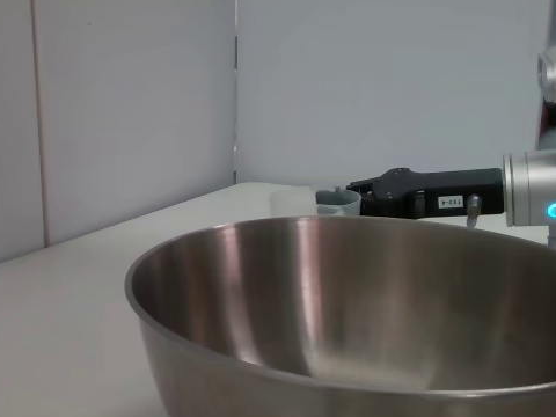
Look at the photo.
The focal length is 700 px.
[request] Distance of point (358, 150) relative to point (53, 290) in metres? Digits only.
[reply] 0.493
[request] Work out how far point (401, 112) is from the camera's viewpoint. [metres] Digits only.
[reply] 0.898
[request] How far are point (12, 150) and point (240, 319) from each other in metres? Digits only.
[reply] 0.323
